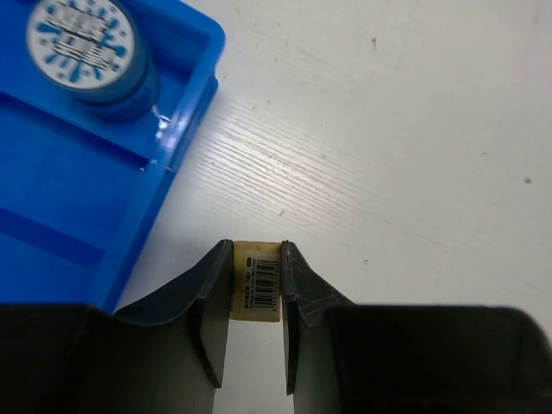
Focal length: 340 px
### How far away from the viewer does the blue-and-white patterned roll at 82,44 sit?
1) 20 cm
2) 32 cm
1

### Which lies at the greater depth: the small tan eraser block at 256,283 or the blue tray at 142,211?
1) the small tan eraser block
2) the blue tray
2

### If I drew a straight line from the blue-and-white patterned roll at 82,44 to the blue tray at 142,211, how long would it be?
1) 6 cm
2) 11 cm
2

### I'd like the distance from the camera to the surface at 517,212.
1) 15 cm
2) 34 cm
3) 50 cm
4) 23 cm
2

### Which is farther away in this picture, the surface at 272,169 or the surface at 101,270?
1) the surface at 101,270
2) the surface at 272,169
2

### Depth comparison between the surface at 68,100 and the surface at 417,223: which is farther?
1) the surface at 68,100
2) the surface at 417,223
2

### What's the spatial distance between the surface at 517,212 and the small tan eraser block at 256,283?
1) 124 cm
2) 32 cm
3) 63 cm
2

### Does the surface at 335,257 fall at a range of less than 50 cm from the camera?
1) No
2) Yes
2

